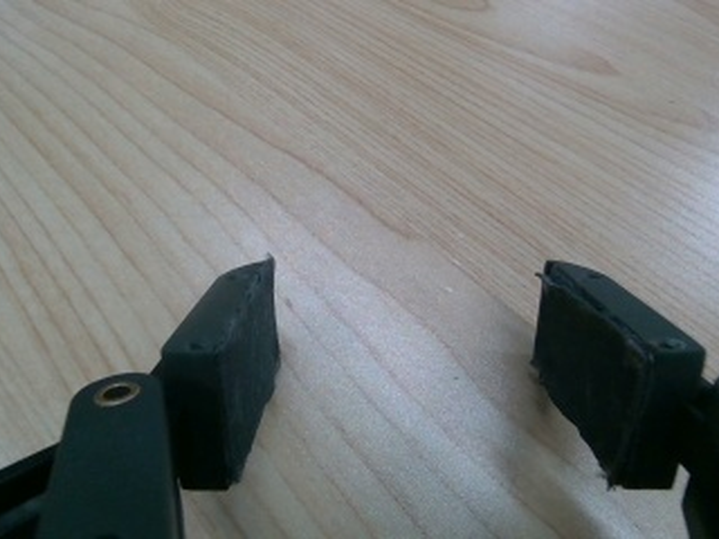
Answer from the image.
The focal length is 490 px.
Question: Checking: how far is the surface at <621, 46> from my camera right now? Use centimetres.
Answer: The surface at <621, 46> sits about 16.2 centimetres away.

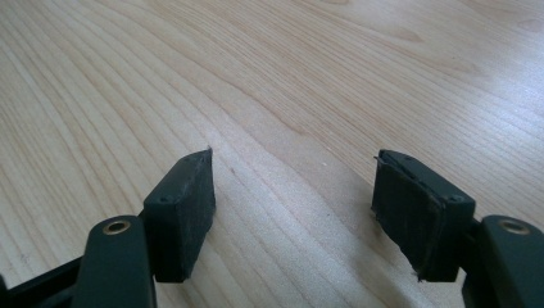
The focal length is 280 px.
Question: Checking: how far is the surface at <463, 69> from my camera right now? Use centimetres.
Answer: The surface at <463, 69> sits about 14.3 centimetres away.

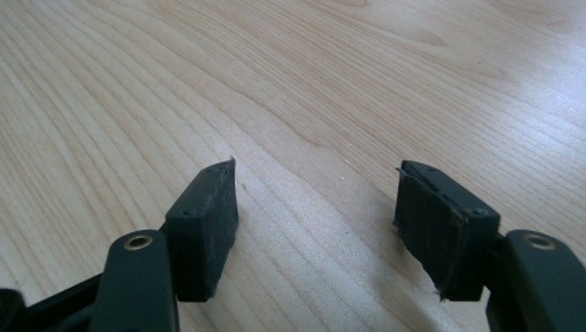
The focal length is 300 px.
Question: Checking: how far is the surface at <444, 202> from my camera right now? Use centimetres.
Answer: The surface at <444, 202> sits about 6.9 centimetres away.

